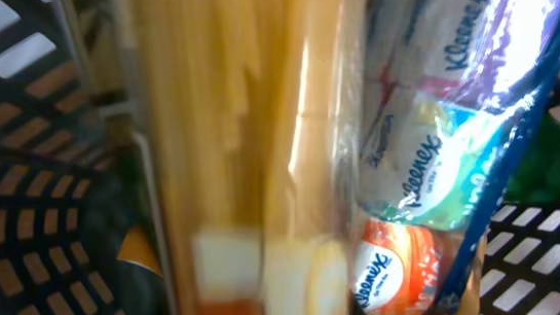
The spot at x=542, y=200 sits 9.3 in from the camera.
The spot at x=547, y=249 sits 8.3 in from the camera.
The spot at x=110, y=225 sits 10.9 in from the camera.
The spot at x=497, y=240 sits 9.6 in from the camera.
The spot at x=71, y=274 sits 9.2 in from the camera.
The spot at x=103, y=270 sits 10.4 in from the camera.
